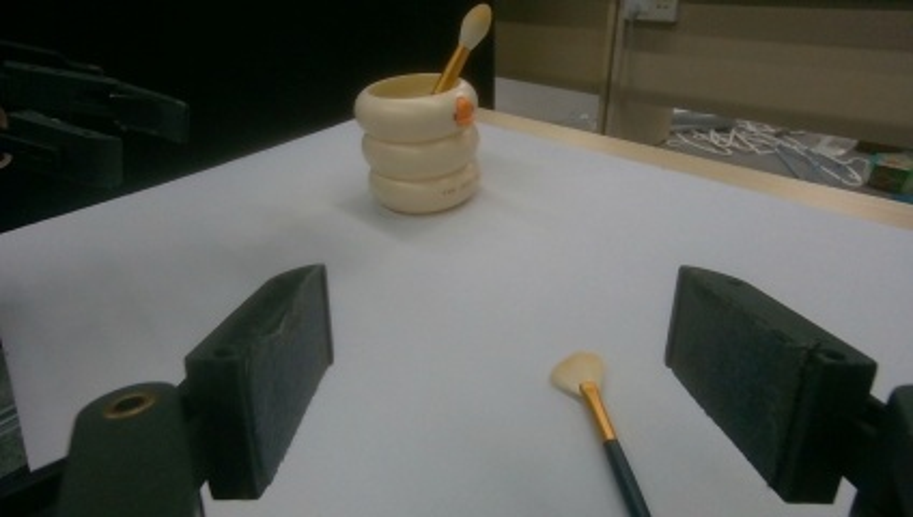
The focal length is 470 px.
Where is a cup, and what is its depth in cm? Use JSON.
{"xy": [420, 141], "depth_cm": 36.9}
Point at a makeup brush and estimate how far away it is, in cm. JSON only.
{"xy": [578, 371], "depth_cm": 24.6}
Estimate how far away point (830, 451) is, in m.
0.07
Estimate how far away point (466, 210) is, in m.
0.41
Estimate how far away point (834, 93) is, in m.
1.26
